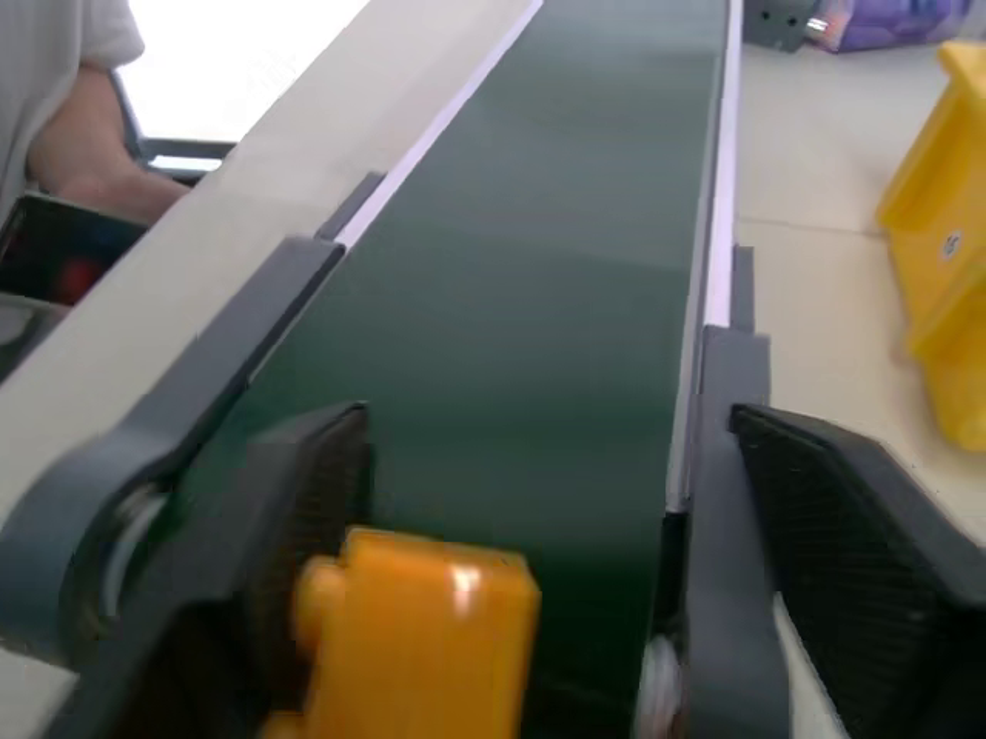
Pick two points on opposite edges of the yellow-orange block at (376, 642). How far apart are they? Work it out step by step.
True size ≈ 2.7 cm
Edge pixels: (295, 629), (527, 668)
Apparent size = sqrt((527 - 295)^2 + (668 - 629)^2) = 235 px
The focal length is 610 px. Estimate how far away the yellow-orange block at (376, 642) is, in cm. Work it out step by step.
Distance = focal length * true size / apparent size = 610 * 2.7 / 235 = 7.0 cm
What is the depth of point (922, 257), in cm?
24.1
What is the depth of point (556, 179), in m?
0.166
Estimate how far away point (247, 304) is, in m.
0.124
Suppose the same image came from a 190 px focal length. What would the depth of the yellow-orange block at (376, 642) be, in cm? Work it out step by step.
Distance = focal length * true size / apparent size = 190 * 2.7 / 235 = 2.2 cm
